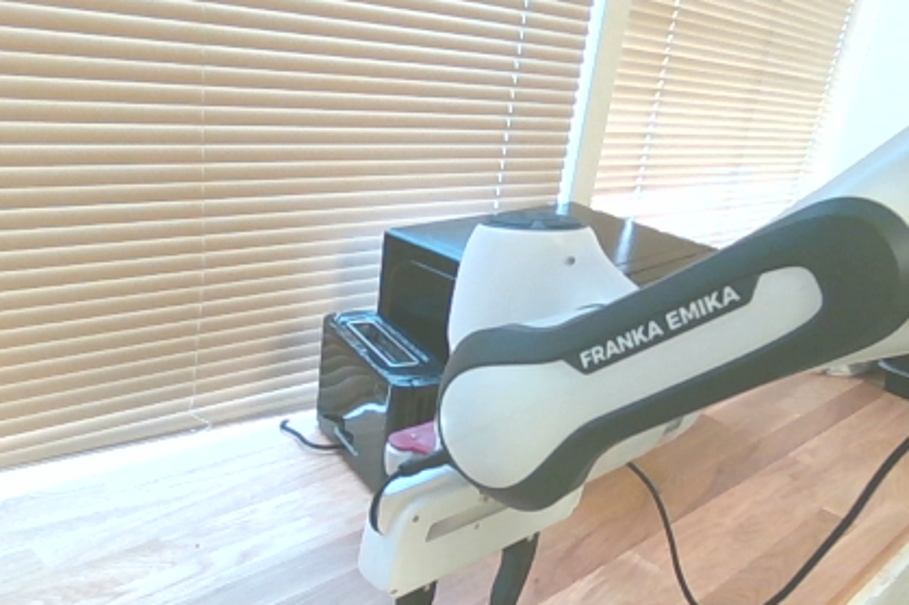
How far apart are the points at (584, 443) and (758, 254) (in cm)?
12.1
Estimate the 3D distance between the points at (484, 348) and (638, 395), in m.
0.090
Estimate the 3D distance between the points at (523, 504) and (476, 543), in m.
0.180
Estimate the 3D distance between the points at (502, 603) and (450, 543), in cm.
13.3
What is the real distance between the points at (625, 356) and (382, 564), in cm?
25.6
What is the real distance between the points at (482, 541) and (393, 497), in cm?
9.5
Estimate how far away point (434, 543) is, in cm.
59.3
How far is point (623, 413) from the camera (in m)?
0.404
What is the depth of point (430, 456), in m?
0.577
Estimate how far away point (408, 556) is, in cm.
57.8
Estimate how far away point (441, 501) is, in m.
0.578
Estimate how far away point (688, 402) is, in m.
0.389
